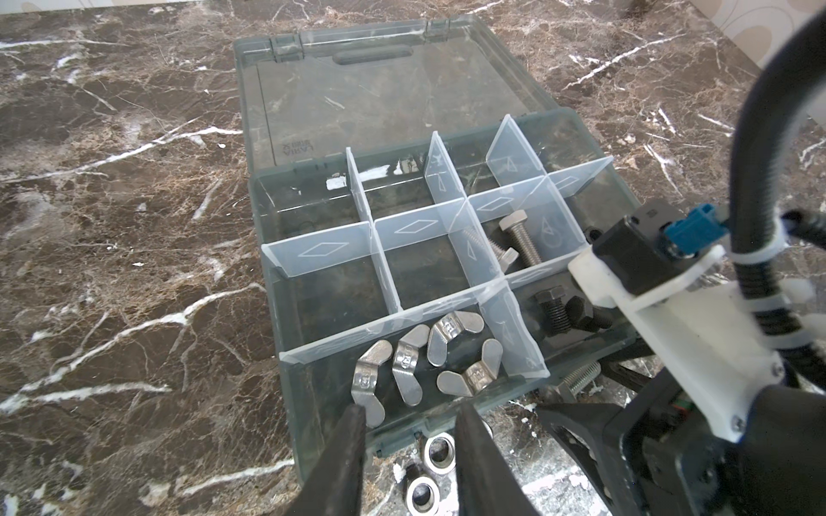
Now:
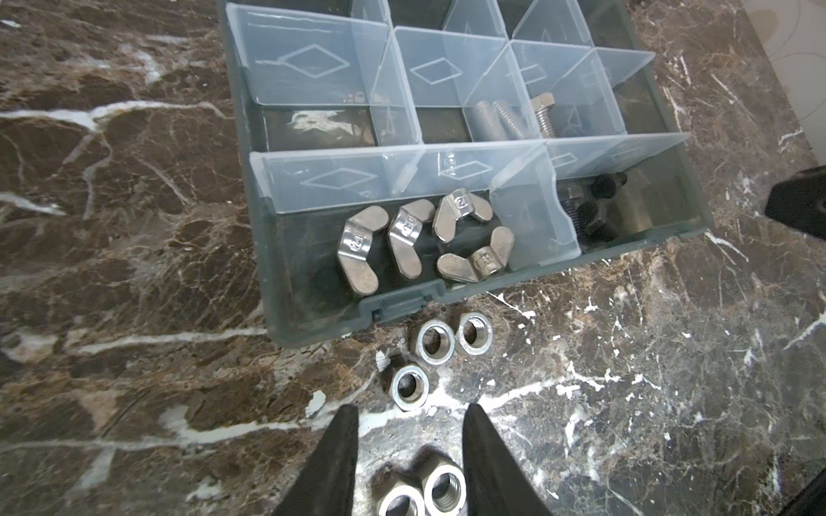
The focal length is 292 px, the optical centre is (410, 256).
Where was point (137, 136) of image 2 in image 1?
[211, 322]
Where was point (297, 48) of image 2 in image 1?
[306, 246]
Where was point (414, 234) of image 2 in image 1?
[412, 363]
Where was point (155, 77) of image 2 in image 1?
[220, 274]
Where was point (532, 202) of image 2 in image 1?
[505, 316]
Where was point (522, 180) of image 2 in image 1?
[497, 302]
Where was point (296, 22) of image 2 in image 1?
[302, 237]
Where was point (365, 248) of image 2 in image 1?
[373, 383]
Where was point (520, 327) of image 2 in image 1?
[524, 421]
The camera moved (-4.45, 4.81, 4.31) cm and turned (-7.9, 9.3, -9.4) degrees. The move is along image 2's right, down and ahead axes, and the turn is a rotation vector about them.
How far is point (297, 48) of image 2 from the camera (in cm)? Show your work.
Match in image 1: (306, 246)
Lens distortion: small, but non-square pixels can throw off triangulation
Depth by eye ≈ 14.3 cm
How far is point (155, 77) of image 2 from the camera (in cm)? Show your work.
Match in image 1: (220, 274)
Lens distortion: small, but non-square pixels can throw off triangulation
Depth by eye ≈ 16.0 cm
